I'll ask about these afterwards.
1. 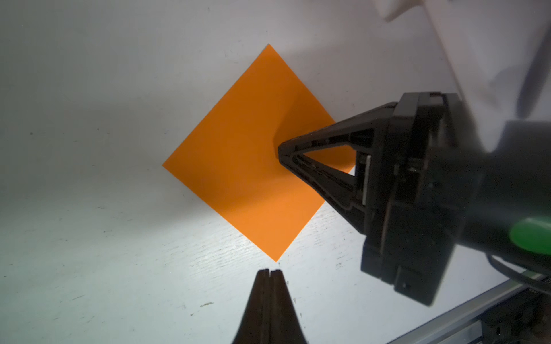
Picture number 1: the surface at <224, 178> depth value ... 15.3cm
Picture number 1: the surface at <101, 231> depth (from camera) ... 13.8cm
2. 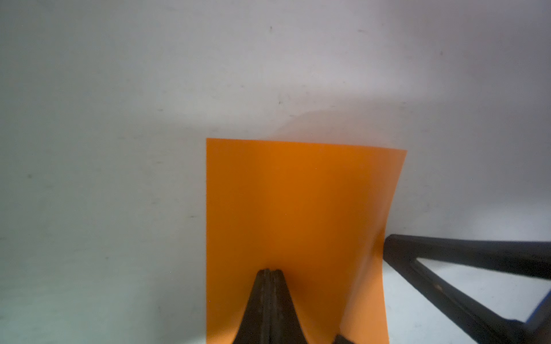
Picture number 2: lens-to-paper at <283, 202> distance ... 9.1cm
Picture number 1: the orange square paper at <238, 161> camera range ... 15.4cm
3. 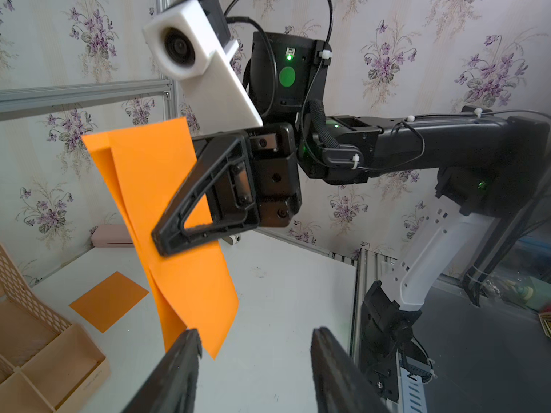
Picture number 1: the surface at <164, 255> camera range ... 14.9cm
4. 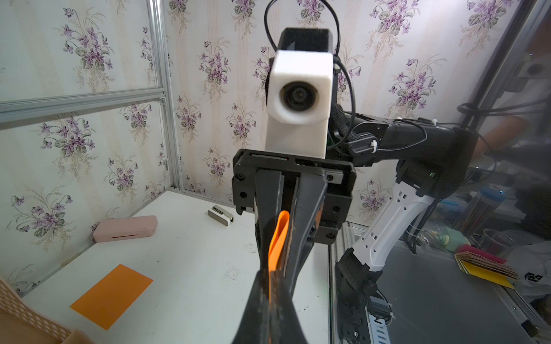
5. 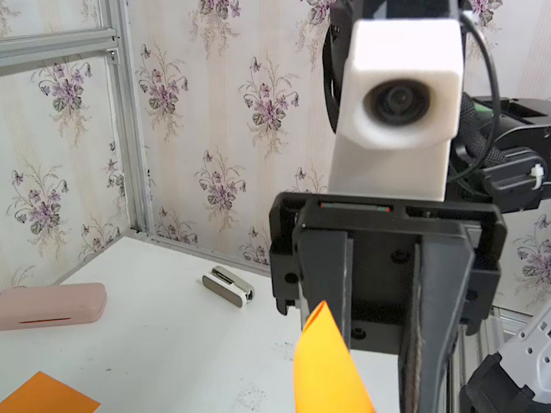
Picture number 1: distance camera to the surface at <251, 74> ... 14.9cm
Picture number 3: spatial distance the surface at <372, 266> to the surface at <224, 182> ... 72.0cm
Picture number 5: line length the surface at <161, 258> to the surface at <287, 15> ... 51.3cm
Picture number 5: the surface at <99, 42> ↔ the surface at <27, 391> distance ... 57.7cm
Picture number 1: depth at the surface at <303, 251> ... 17.4cm
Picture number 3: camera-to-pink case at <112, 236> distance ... 67.4cm
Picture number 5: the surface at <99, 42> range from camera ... 79.2cm
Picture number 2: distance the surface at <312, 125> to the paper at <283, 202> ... 3.8cm
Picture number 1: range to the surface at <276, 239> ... 16.8cm
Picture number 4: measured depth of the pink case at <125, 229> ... 61.8cm
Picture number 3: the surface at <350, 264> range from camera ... 79.6cm
